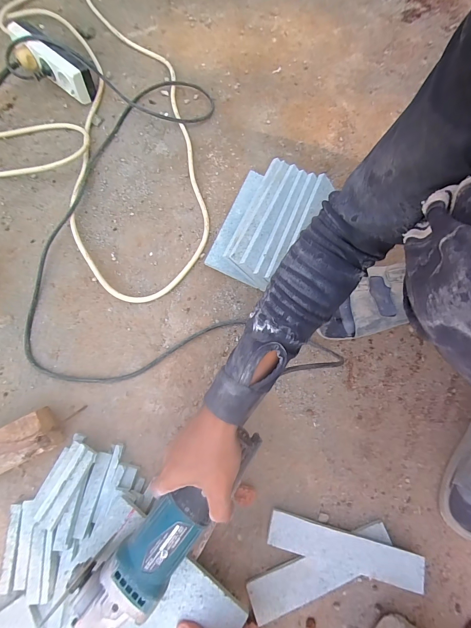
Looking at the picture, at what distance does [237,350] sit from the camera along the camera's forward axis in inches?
11.71

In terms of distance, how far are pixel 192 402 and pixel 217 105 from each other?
584mm

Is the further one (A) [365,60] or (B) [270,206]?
(A) [365,60]

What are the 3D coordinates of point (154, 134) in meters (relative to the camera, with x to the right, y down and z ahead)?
(-0.162, -0.359, 0.574)

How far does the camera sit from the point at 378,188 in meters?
0.216

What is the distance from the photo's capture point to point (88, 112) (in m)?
0.581

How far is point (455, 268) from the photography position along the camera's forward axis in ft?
0.405

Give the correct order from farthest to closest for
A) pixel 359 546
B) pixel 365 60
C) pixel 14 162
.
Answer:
pixel 365 60 > pixel 14 162 > pixel 359 546

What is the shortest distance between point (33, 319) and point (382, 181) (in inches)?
20.62

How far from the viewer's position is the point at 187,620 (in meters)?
0.343

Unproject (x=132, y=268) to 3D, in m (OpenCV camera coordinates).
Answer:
(-0.179, -0.080, 0.504)

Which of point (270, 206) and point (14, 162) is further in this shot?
point (14, 162)

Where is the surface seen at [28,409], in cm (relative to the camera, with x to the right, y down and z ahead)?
(-31.5, 14.5, 44.7)

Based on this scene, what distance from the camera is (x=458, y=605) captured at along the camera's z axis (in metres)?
0.401

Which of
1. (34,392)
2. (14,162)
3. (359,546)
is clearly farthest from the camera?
(14,162)

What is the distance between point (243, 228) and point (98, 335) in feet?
0.948

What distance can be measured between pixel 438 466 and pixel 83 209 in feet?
2.359

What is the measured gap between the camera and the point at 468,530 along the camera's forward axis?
0.400 m

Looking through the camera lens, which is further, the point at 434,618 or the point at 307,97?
the point at 307,97

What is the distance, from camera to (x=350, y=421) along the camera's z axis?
0.449 m

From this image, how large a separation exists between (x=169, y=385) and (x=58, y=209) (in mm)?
382

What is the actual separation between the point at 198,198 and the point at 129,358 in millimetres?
310

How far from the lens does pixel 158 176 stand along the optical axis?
1.804 feet
